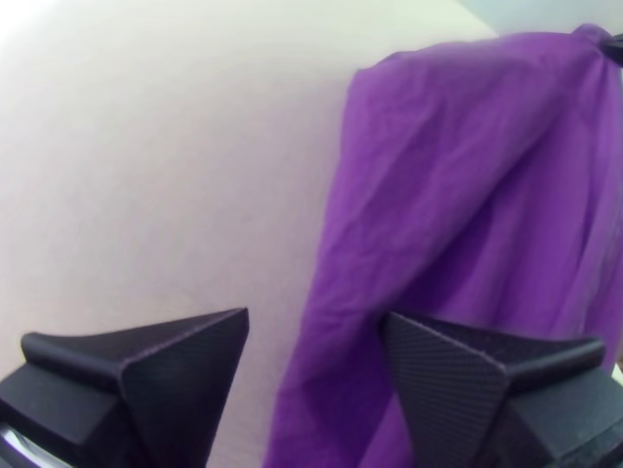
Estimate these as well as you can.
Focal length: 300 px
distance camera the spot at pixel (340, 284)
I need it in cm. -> 10.2 cm, roughly.
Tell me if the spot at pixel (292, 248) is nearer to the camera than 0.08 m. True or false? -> false
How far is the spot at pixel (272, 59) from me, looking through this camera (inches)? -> 7.0 in or so.
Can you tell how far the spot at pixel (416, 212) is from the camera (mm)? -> It's 99 mm away.
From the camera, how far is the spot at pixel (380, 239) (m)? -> Close to 0.099 m.
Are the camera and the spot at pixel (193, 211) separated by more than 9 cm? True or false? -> true
